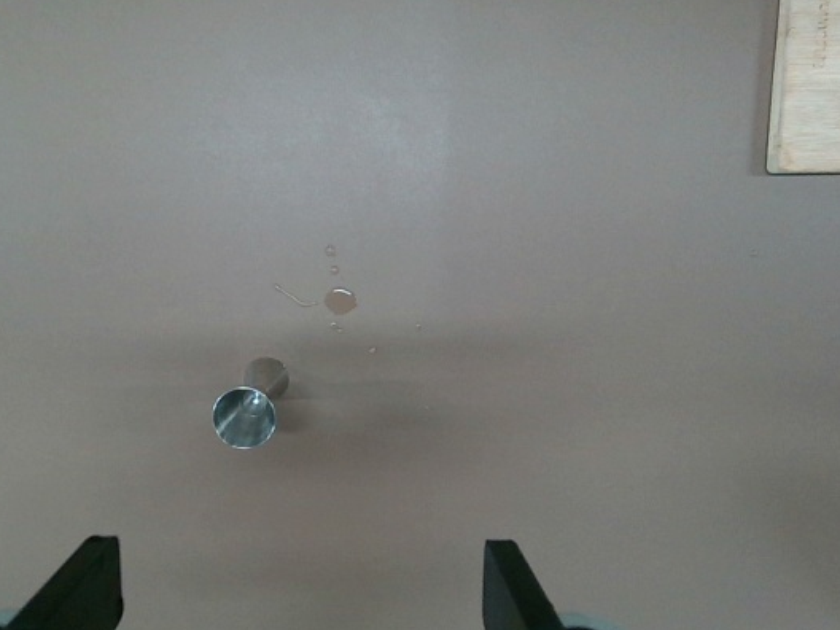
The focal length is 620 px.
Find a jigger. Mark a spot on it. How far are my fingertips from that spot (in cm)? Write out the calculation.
Where the fingertips would meet: pixel (306, 548), depth: about 16.4 cm
Jigger: pixel (245, 411), depth: about 47.0 cm
Forward = object depth - fingertip depth = 47.0 - 16.4 = 30.6 cm
Right of the fingertips: about -6.5 cm
Down from the fingertips: about 1.1 cm
Total distance = sqrt(forward^2 + right^2 + down^2) = sqrt(30.6^2 + (-6.5)^2 + 1.1^2) = 31.3 cm
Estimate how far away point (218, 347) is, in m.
0.564
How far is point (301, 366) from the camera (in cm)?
56.7
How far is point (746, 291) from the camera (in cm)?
55.3
